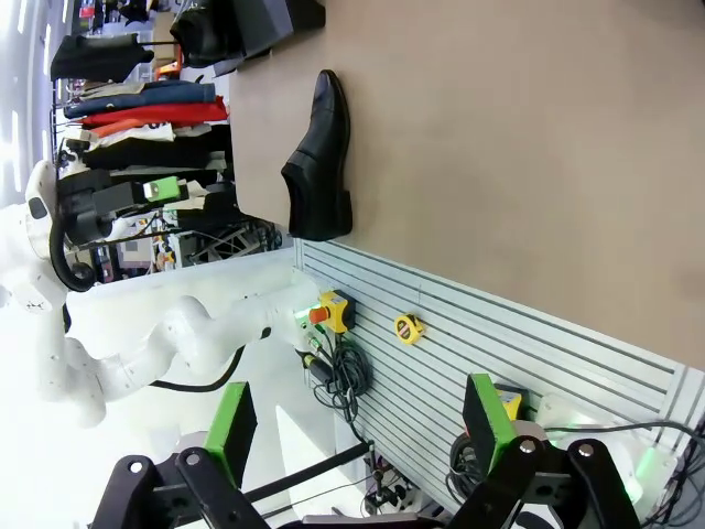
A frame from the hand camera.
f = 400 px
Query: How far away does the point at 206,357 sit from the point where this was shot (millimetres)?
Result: It's about 872 millimetres away.
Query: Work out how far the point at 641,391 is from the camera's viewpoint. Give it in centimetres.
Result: I'd say 41.0 centimetres.
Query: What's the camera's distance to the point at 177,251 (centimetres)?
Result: I'd estimate 290.1 centimetres.
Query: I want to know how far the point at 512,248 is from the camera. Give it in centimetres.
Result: Roughly 40.5 centimetres from the viewpoint.
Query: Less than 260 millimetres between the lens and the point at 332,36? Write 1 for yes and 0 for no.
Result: 0
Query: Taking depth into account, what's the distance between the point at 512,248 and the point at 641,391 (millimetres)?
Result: Just about 275 millimetres.
